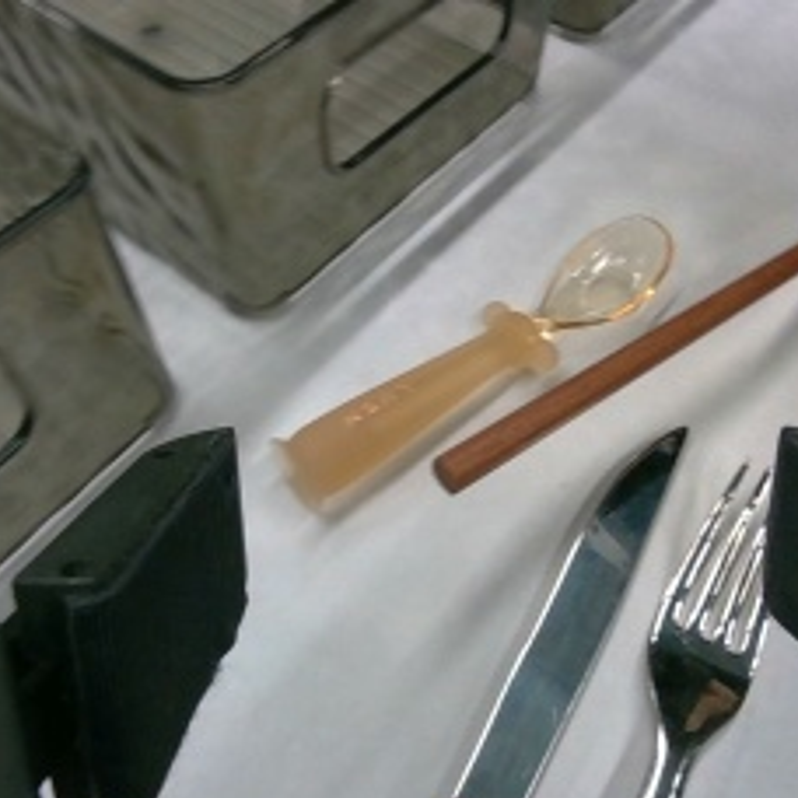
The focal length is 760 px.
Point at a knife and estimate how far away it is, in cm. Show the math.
Position in the image: (568, 631)
Edges: (539, 624), (597, 650)
Span in pixels = sqrt((597 - 539)^2 + (650 - 624)^2) = 64 px
Physical span ≈ 1.4 cm
Distance = focal length * physical span / span in pixels = 760 * 1.4 / 64 = 16.6 cm
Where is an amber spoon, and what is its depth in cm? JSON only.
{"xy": [456, 383], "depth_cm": 20.0}
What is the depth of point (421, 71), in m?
0.28
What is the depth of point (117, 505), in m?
0.08
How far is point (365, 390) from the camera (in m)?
0.21
